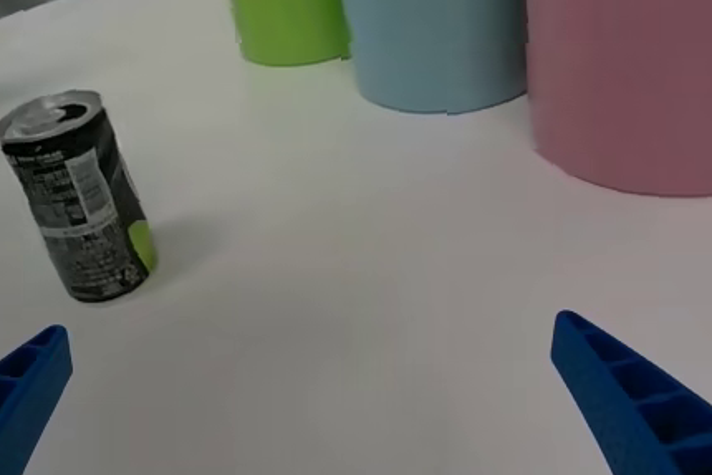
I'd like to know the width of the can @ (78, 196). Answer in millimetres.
About 51 millimetres, judging by the image.
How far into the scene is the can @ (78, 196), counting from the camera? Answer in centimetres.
The can @ (78, 196) sits about 31.4 centimetres away.
